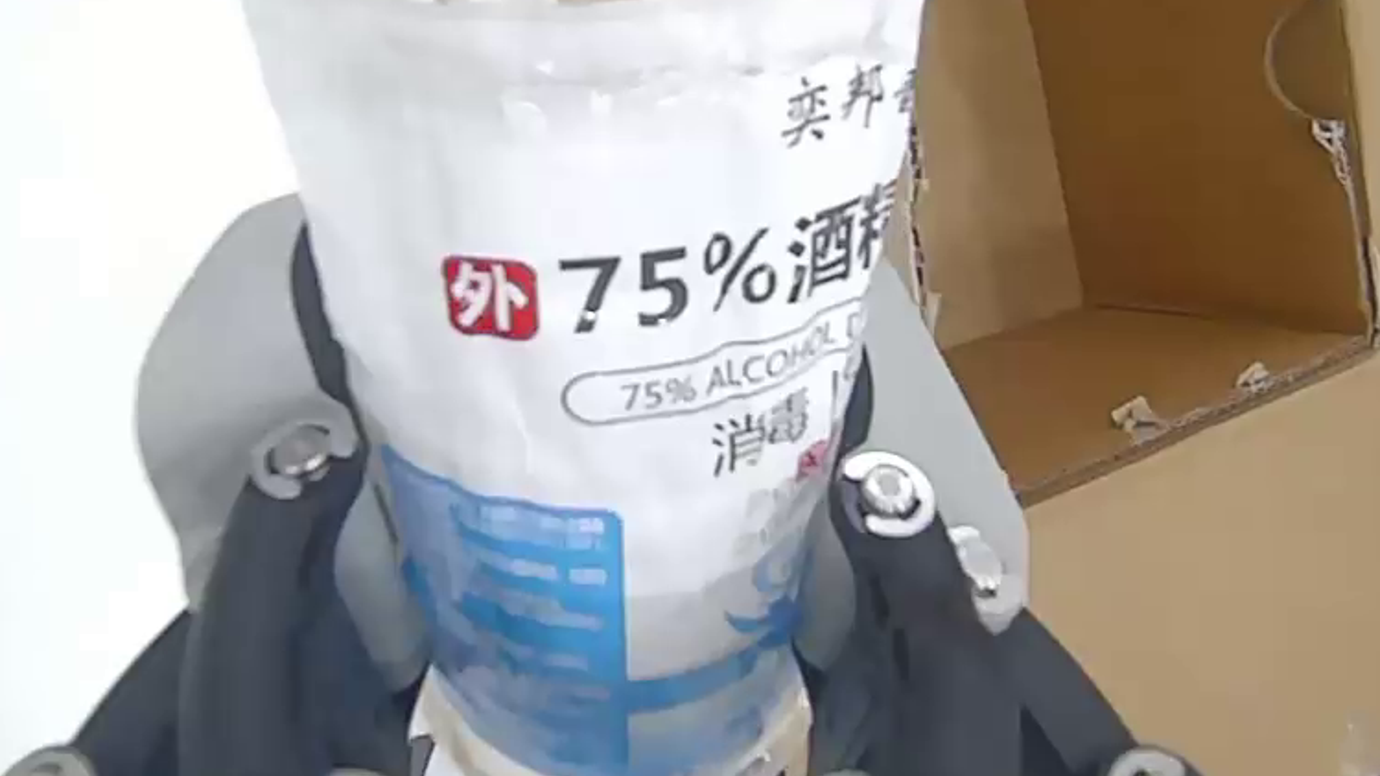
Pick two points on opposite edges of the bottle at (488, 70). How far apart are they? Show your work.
Physical span: about 5.6 cm
Endpoints: (260, 69), (912, 73)
Span in pixels = sqrt((912 - 260)^2 + (73 - 69)^2) = 652 px
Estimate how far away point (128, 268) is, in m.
0.35
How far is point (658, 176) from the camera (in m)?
0.07
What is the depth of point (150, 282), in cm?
35.5
